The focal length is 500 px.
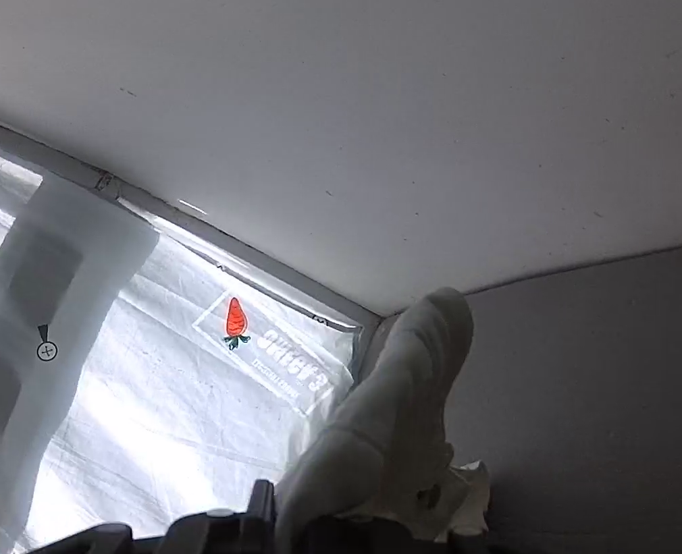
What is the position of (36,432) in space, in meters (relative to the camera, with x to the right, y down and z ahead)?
(-0.421, 0.202, 0.566)

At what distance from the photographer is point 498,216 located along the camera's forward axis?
46.0 cm

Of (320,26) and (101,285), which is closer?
(320,26)

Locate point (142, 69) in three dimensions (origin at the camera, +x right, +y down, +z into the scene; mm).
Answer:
(-189, -216, 439)

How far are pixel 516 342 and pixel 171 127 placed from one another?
419 millimetres

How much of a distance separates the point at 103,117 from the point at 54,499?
52.1 cm

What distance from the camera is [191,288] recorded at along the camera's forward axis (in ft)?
2.295

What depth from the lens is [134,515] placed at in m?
0.608

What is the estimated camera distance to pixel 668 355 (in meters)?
0.263

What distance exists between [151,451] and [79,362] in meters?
0.165

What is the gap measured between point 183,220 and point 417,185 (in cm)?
37.7

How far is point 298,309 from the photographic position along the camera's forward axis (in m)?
0.763

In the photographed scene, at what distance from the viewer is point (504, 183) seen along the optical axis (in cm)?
42.3

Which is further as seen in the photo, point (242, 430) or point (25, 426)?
point (242, 430)

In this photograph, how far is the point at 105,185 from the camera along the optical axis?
656mm

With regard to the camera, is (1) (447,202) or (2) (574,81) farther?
(1) (447,202)

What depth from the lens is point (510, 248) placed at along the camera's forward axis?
47.2 centimetres

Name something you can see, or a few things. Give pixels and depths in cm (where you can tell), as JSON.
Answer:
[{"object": "plastic sheet", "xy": [180, 386], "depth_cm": 67.2}, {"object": "white garment", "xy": [398, 400]}, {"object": "white wall", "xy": [350, 69], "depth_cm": 37.2}]
